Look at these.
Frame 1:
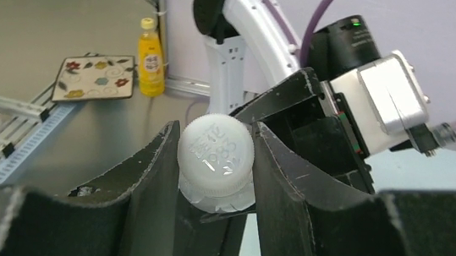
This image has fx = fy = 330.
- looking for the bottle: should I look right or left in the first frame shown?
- Left.
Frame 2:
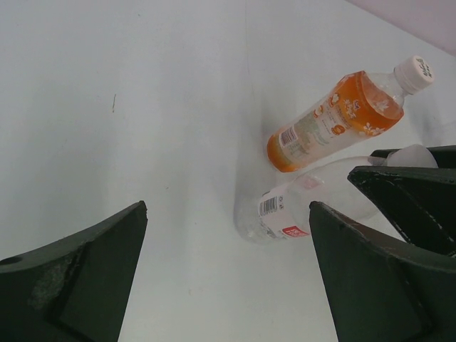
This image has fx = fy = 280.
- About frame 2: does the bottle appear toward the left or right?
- Right.
